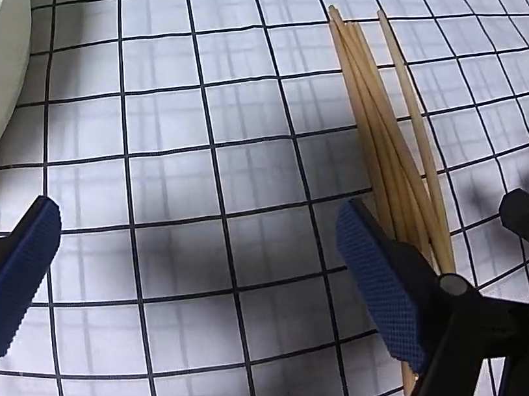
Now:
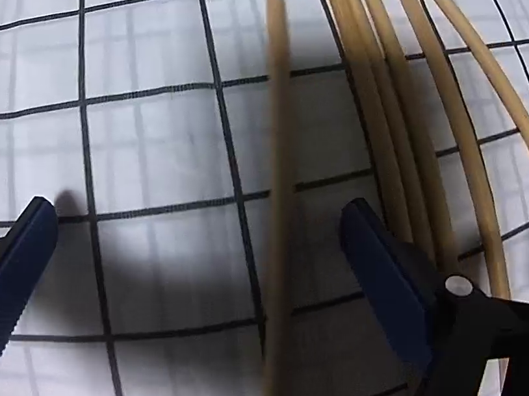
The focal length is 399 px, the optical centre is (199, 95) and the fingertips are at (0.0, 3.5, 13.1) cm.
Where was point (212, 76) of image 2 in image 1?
[288, 131]
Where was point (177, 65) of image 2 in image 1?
[268, 124]
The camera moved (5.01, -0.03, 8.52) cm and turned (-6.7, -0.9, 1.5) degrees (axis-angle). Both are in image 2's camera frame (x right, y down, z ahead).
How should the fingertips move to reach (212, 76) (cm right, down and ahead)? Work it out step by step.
In image 1: (288, 131)
Lens distortion: small
Corrected for the turn = (288, 131) rotated by (6.7, 0.9, -1.5) degrees = (295, 82)
Shift in x = 295 - 212 = 83 px
Pixels from centre = 295 - 199 = 96 px
Depth = (focal length × move right - pixels from centre × move ahead) / shift = (399 × 5.01 - 96 × 8.52) / 83 = (1998.99 - 817.92) / 83 = 1181.07 / 83 = 14.2 cm
Right of the camera = (x - centre x) × depth / focal length = (212 - 199) × 14.2 / 399 = 0.5 cm
Down from the camera = (y - centre y) × depth / focal length = (76 - 95) × 14.2 / 399 = -0.7 cm
From the fingertips = (right, down, depth) - fingertips = (0.5, -0.7, 14.2) - (0.0, 3.5, 13.1) = (0.5, -4.2, 1.1) cm
Would the fingertips close on that exact spot? no
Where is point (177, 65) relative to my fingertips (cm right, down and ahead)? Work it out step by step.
In image 1: (268, 124)
Lens distortion: small
Corrected for the turn = (268, 124) rotated by (6.7, 0.9, -1.5) degrees = (275, 75)
Shift in x = 275 - 177 = 98 px
Pixels from centre = 275 - 199 = 76 px
Depth = (focal length × move right - pixels from centre × move ahead) / shift = (399 × 5.01 - 76 × 8.52) / 98 = (1998.99 - 647.52) / 98 = 1351.47 / 98 = 13.8 cm
Right of the camera = (x - centre x) × depth / focal length = (177 - 199) × 13.8 / 399 = -0.8 cm
Down from the camera = (y - centre y) × depth / focal length = (65 - 95) × 13.8 / 399 = -1.0 cm
From the fingertips = (right, down, depth) - fingertips = (-0.8, -1.0, 13.8) - (0.0, 3.5, 13.1) = (-0.8, -4.5, 0.7) cm
Would the fingertips close on that exact spot? no
